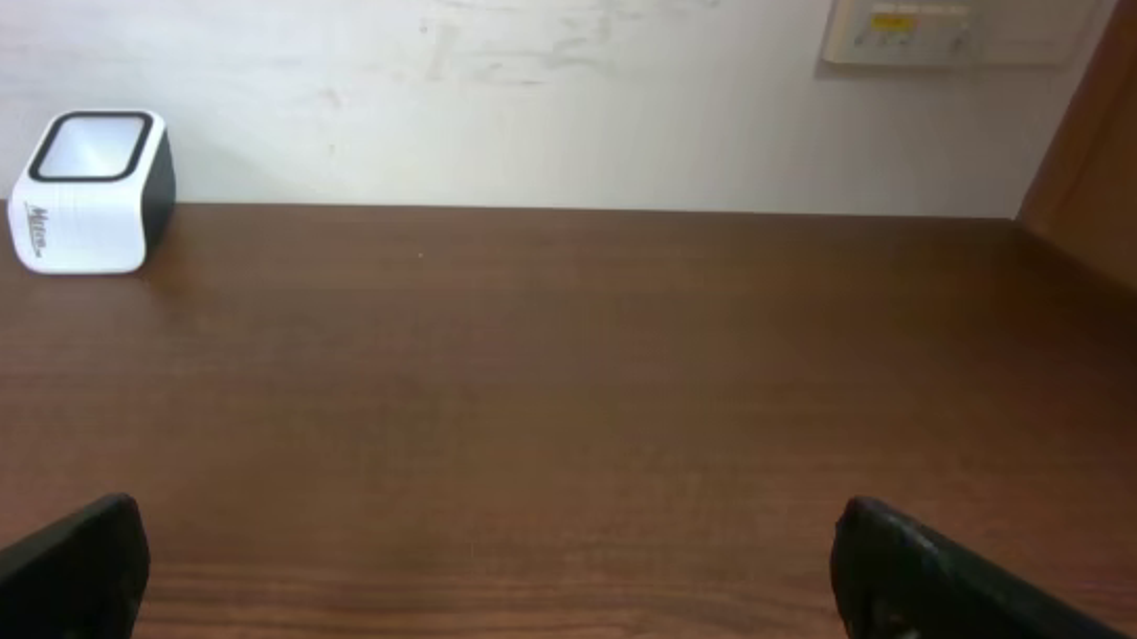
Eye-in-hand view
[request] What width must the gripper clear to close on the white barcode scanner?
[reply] Around 114 mm
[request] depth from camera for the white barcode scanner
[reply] Around 473 mm
